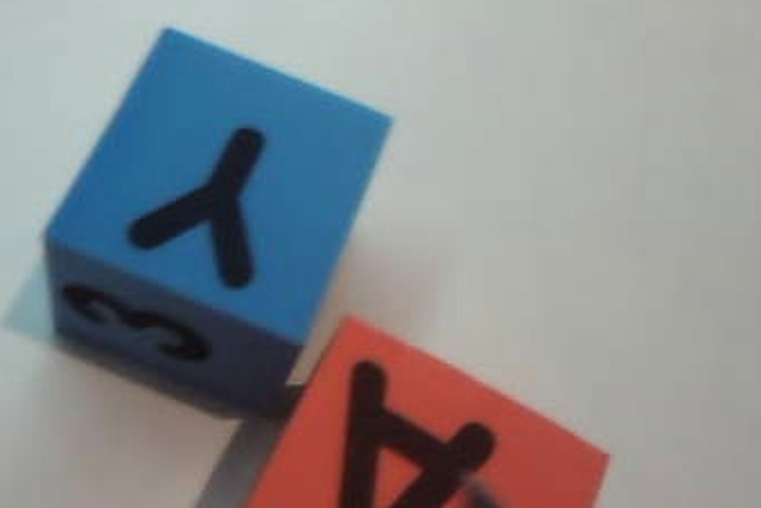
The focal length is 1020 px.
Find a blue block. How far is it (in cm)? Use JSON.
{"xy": [197, 235], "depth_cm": 18.2}
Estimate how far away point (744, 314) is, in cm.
24.9
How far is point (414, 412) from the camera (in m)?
0.171
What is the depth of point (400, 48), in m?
0.273
